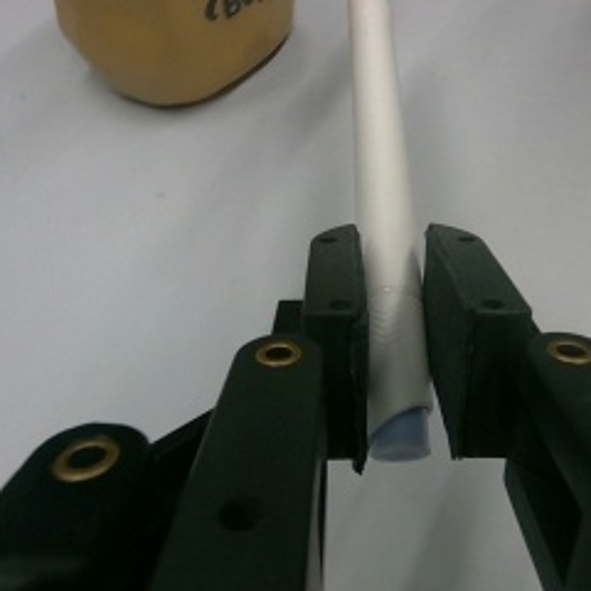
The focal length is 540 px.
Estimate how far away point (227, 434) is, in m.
0.060
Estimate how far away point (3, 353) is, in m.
0.141
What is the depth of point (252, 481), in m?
0.055
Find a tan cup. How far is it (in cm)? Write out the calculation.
Position in the image: (173, 48)
Endpoints: (82, 54), (272, 54)
Size in pixels = 272 - 82 = 190 px
True size ≈ 6.3 cm
Depth = focal length · true size / size in pixels = 540 · 6.3 / 190 = 17.9 cm
